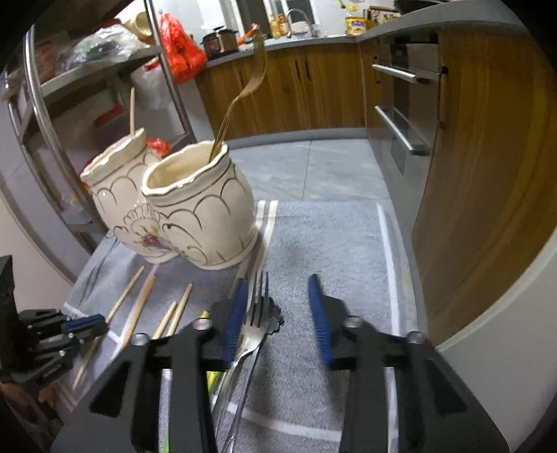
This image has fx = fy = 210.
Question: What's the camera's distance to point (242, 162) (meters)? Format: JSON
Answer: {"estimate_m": 1.509}

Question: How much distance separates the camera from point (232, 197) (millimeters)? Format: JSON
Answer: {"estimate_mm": 160}

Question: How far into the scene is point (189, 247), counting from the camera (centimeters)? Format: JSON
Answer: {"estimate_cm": 16.2}

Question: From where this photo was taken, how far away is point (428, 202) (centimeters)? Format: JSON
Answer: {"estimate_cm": 49.1}

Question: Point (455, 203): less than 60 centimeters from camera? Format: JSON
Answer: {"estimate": true}

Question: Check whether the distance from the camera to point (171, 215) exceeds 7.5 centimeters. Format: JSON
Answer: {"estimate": true}

